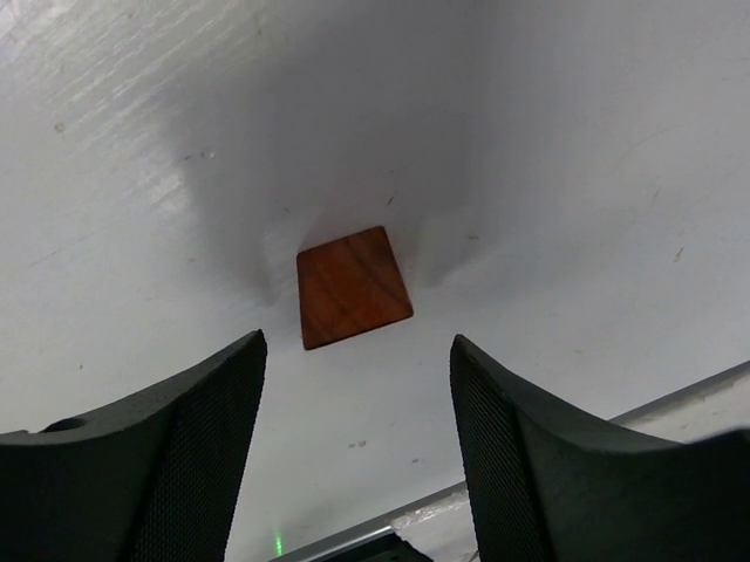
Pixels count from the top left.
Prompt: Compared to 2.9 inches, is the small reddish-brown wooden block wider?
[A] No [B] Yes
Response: A

